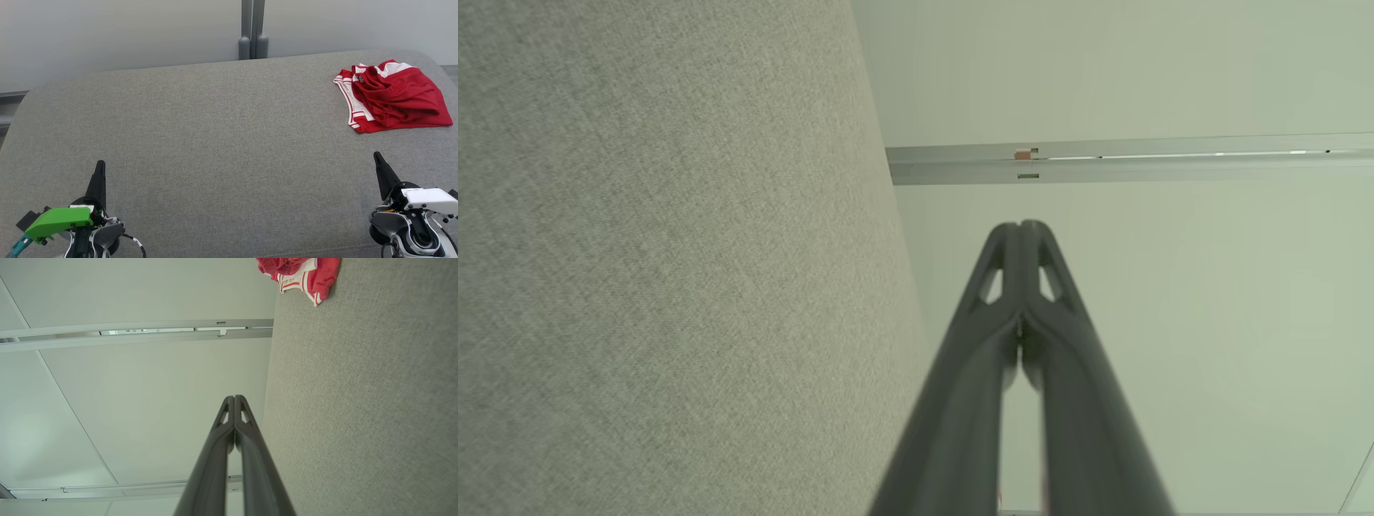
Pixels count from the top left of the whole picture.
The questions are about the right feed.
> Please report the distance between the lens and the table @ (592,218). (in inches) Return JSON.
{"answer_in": 7.3}
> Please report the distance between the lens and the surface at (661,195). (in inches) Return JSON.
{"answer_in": 8.3}
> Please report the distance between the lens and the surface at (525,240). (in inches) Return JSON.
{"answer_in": 6.5}
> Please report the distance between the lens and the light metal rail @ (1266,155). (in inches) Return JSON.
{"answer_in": 25.4}
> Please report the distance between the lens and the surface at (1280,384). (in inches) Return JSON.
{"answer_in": 34.4}
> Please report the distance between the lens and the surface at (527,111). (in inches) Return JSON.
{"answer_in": 6.3}
